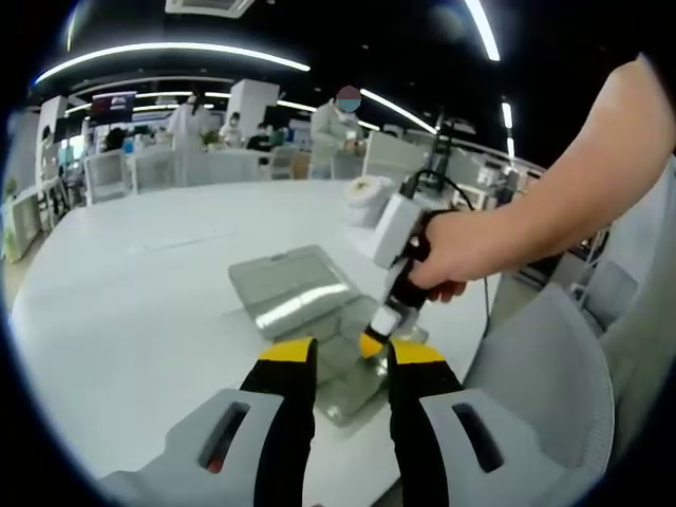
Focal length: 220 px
Input: How far is the point at (277, 307) from where the picture was taken?
Output: 10.5 in.
Input: How far is the point at (308, 276) from where the picture was taken?
Output: 13.0 in.
Input: How far is the point at (276, 268) from where the picture was taken?
Output: 12.3 in.
Input: How far is the point at (295, 208) from where the picture was taken?
Output: 31.5 in.
Input: How far is the point at (349, 386) from where the picture was taken?
Output: 8.9 in.
Input: How far is the point at (398, 165) from where the picture was taken?
Output: 56.4 in.
Input: Depth to the point at (362, 77), please.
Output: 144.3 in.
